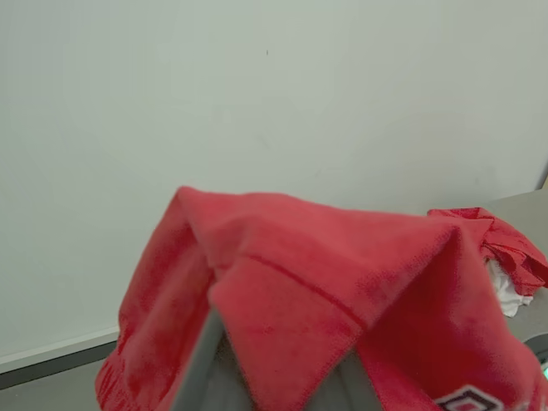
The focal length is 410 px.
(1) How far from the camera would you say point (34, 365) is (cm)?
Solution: Looks like 68.6cm.
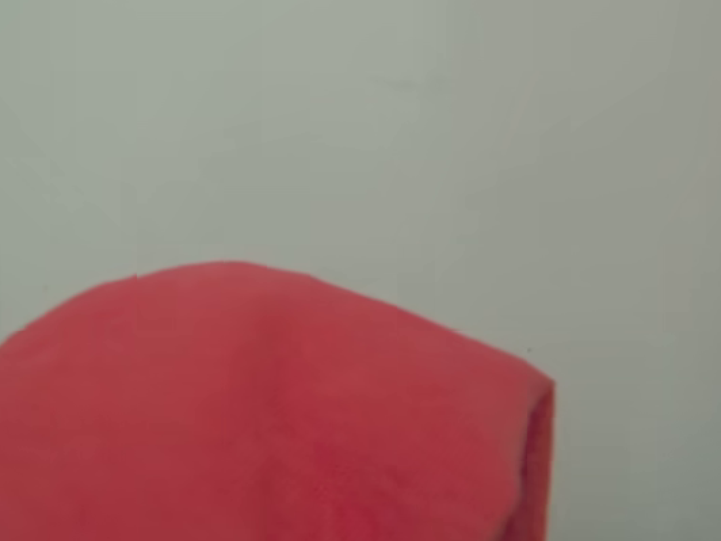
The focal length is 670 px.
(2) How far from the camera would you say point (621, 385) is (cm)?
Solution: Looks like 83.2cm.
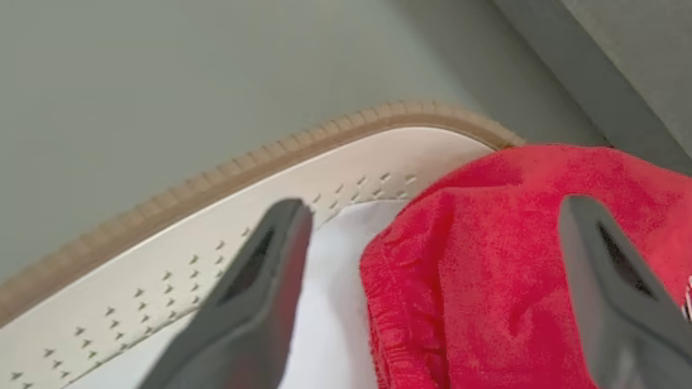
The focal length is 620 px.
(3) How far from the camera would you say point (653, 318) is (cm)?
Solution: Looks like 7.5cm.
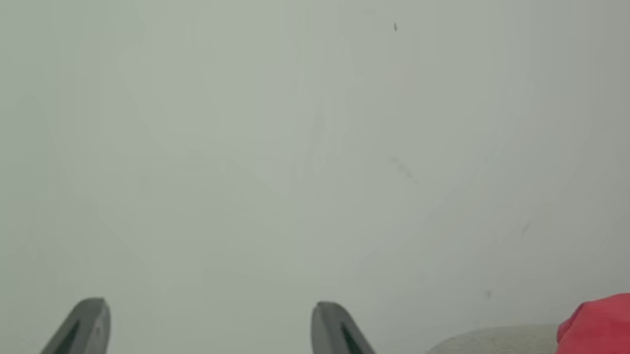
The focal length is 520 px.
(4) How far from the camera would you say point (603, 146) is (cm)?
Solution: Looks like 67.4cm.
